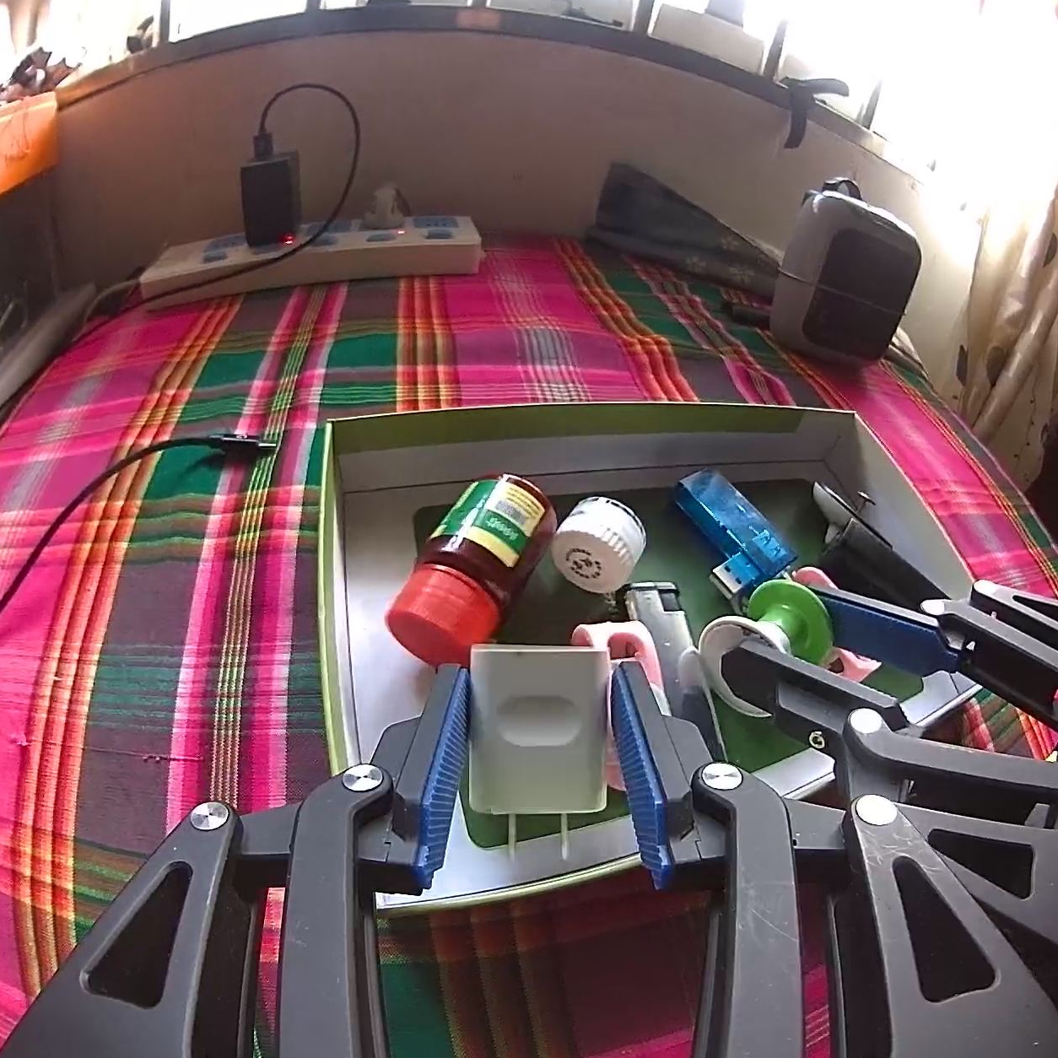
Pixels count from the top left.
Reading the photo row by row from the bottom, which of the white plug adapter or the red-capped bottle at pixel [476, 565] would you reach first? The white plug adapter
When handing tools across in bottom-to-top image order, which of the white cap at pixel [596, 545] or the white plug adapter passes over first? The white plug adapter
